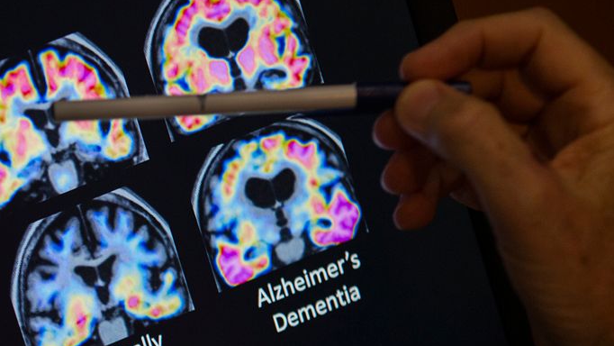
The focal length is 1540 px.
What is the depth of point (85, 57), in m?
0.557
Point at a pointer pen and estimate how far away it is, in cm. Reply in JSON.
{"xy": [241, 102], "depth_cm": 53.1}
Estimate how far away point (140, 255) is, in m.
0.564
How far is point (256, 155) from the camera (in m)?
0.575
